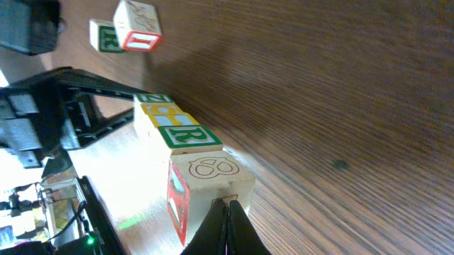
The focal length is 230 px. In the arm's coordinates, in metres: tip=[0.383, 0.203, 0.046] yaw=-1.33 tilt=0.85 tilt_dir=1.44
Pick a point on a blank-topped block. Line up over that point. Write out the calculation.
Blank-topped block: pixel (136, 22)
Where the gripper would land: (291, 179)
Error right in the picture ≈ -0.139 m
Error up in the picture ≈ 0.107 m
Picture right, in the arm's axes = (cos(yaw), sin(yaw)) = (cos(-1.33), sin(-1.33)) = (0.238, -0.971)
Picture up, in the arm's axes = (-sin(yaw), cos(yaw)) = (0.971, 0.238)
Move = error right × picture right + error up × picture up = -0.139 × (0.238, -0.971) + 0.107 × (0.971, 0.238) = (0.071, 0.160) m
Goal = tip + move = (0.383, 0.203) + (0.071, 0.160) = (0.454, 0.363) m
Length of the move = √(0.071² + 0.160²) = 0.175 m
Lined up before moving (within 0.02 m)? 0.175 ≥ 0.02, so no
